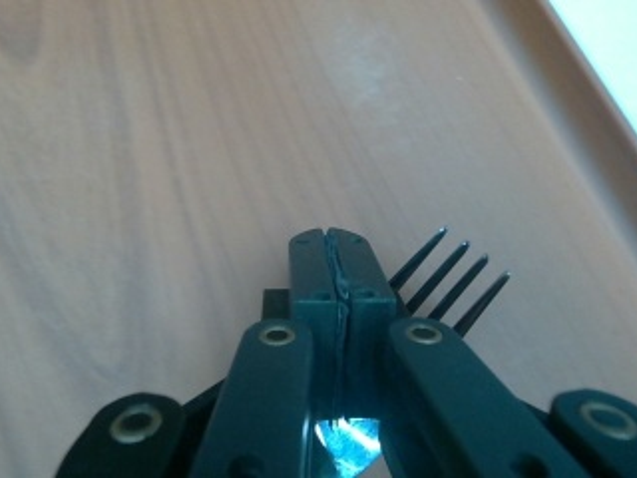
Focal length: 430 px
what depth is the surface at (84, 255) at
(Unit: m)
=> The depth is 0.109 metres.
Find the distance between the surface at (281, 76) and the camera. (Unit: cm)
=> It's about 13.0 centimetres away.
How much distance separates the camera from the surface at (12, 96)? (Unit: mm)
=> The surface at (12, 96) sits about 119 millimetres away.
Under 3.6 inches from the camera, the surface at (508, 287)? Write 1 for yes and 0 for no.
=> 0
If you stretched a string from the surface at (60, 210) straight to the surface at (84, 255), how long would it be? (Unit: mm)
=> Roughly 15 millimetres in a straight line.
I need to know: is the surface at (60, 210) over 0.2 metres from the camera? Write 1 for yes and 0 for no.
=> 0
